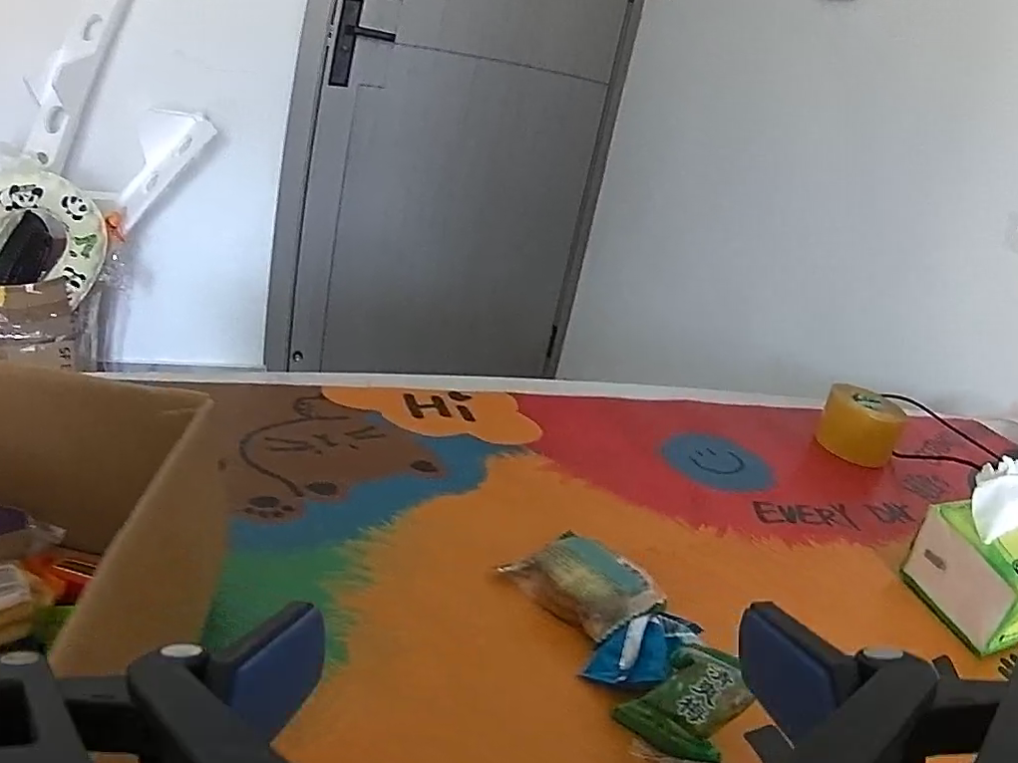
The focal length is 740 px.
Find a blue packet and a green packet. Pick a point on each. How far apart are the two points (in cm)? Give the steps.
Blue packet: at (632, 658), depth ≈ 30.9 cm
Green packet: at (704, 694), depth ≈ 28.0 cm
Difference across the image ≈ 2.7 cm
Depth difference = 30.9 − 28.0 = 2.9 cm
Total distance = √(difference across the image² + depth difference²) = √(2.7² + 2.9²) = 4.0 cm
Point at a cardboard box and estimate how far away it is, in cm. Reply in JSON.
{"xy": [112, 460], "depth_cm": 28.2}
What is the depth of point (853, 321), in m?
1.097
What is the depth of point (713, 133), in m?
1.448
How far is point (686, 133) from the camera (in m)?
1.536
